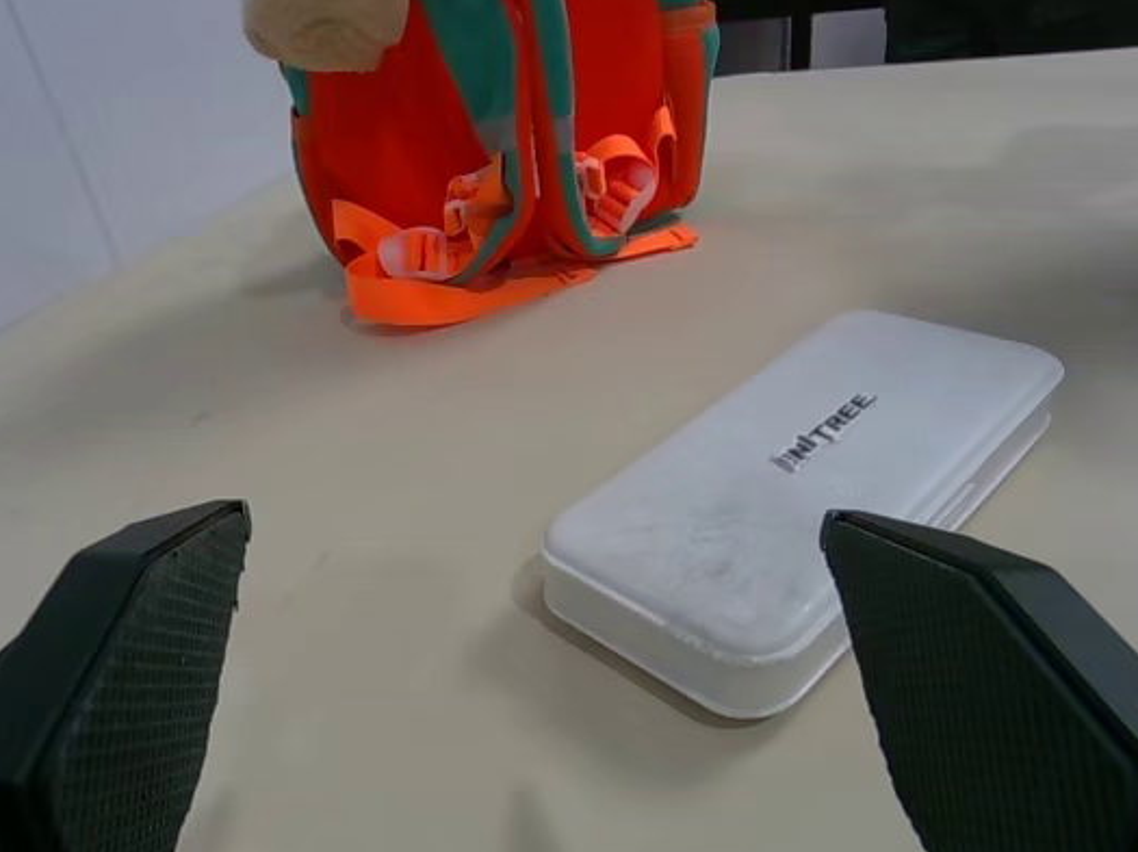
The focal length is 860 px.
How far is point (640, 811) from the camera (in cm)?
17.8
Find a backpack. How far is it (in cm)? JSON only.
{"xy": [514, 152], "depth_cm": 37.0}
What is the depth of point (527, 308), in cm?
41.5
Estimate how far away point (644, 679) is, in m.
0.208
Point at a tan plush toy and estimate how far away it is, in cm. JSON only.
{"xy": [317, 14], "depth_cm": 34.4}
